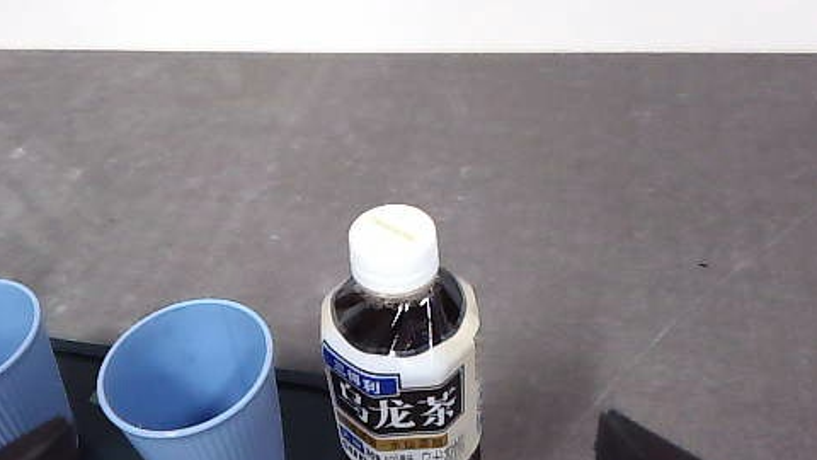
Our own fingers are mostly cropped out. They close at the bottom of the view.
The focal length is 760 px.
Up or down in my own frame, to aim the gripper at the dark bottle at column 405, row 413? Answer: down
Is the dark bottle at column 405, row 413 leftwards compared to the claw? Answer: no
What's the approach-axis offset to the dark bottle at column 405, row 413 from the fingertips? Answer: 13.6 cm
